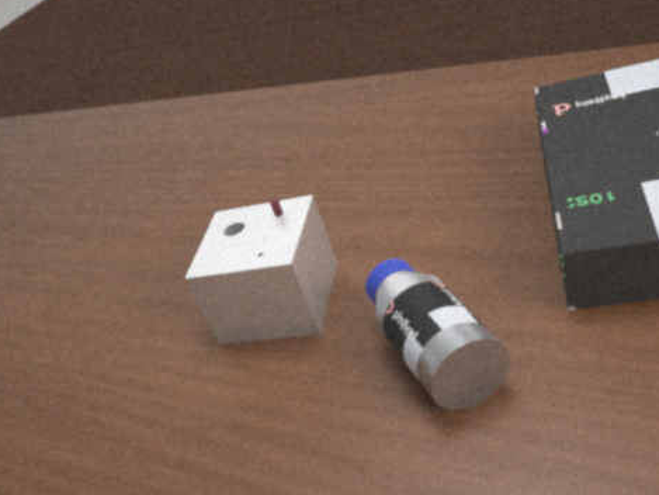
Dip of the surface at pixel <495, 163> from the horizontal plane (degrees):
0
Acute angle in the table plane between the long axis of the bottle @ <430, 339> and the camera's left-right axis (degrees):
68
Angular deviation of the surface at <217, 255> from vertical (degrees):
90
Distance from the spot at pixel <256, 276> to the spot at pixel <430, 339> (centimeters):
11.6
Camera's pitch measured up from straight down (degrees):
56
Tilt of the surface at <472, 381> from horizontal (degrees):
90
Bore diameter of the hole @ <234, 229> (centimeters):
1.5
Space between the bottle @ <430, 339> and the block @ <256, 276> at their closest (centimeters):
3.4
